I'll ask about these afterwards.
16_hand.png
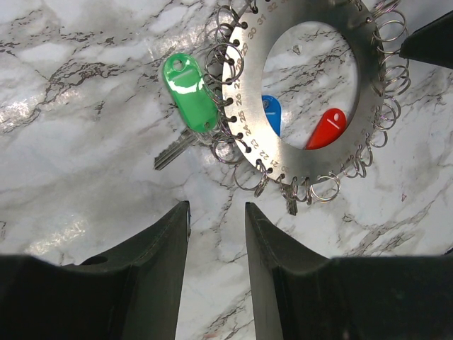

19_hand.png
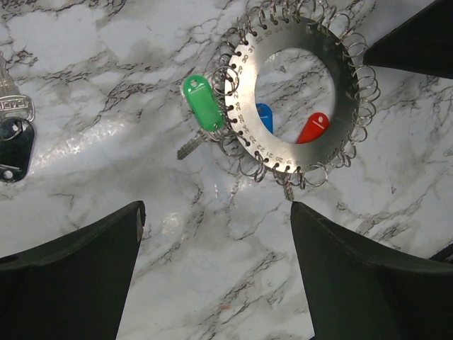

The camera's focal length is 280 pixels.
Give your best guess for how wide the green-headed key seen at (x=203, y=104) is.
2.1 cm
